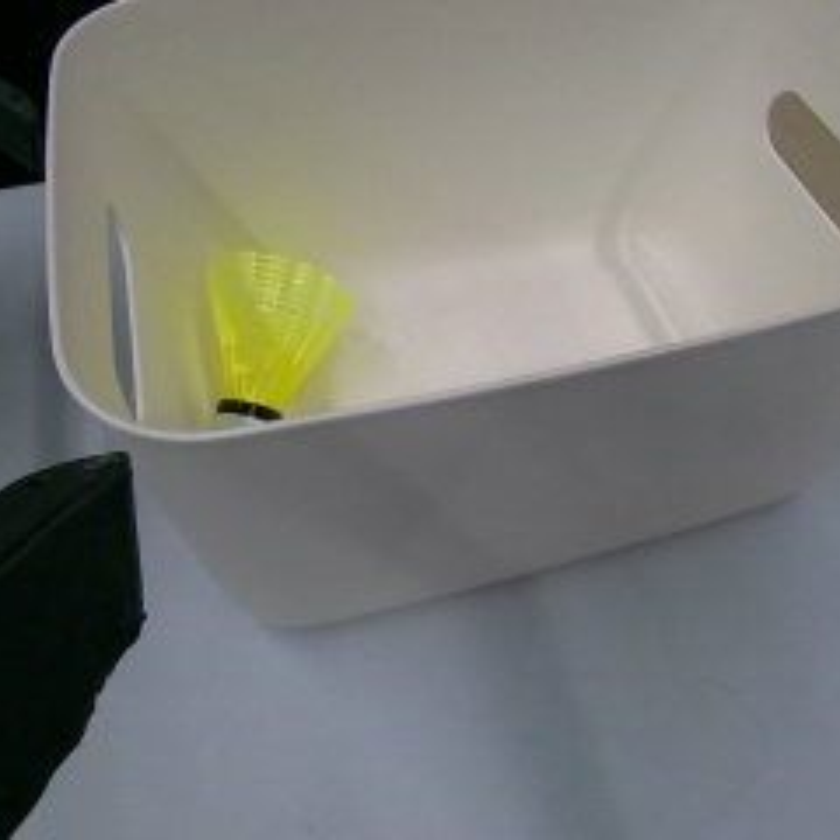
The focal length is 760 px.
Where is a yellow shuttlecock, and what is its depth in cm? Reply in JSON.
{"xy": [271, 330], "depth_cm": 30.7}
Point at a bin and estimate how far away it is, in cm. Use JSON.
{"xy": [670, 404], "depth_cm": 19.1}
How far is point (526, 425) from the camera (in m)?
0.18
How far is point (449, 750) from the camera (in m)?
0.26
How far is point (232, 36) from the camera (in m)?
0.27
